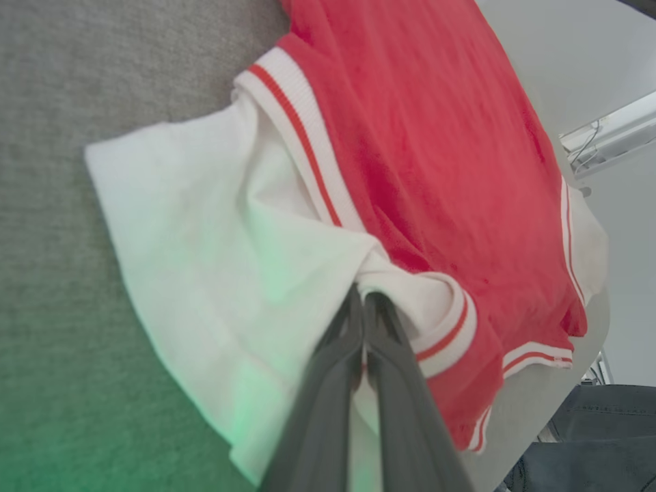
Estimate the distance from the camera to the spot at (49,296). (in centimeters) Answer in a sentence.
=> The camera is 7.7 cm from the spot at (49,296).
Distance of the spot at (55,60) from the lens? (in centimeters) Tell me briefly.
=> About 8.5 cm.
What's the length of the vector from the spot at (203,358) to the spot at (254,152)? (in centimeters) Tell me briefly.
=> Straight line: 6.0 cm.
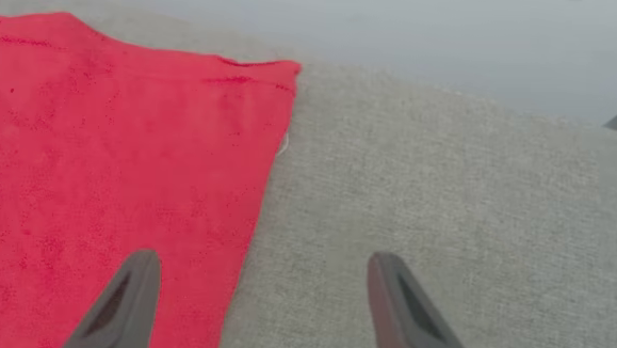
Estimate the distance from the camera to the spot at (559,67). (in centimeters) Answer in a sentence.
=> The camera is 44.3 cm from the spot at (559,67).
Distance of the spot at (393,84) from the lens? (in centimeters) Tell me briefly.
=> About 28.4 cm.
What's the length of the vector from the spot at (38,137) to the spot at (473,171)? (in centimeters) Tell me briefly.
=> Straight line: 20.6 cm.
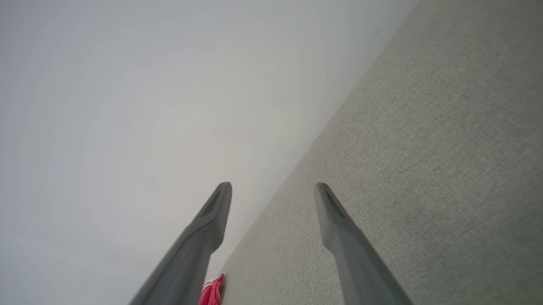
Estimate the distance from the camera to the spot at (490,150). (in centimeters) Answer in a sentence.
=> The camera is 13.3 cm from the spot at (490,150).
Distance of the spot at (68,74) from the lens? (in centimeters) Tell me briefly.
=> About 48.7 cm.
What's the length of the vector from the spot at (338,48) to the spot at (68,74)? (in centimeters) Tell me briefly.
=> Straight line: 63.8 cm.
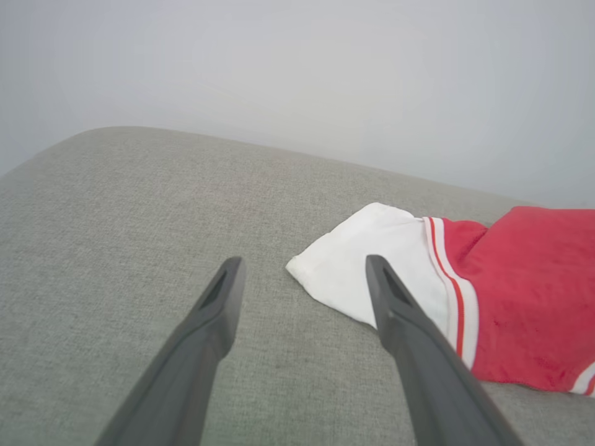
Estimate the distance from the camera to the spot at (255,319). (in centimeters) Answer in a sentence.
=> The camera is 19.8 cm from the spot at (255,319).
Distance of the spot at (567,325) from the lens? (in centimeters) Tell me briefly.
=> About 18.1 cm.
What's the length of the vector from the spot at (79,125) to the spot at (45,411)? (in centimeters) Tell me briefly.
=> Straight line: 63.7 cm.
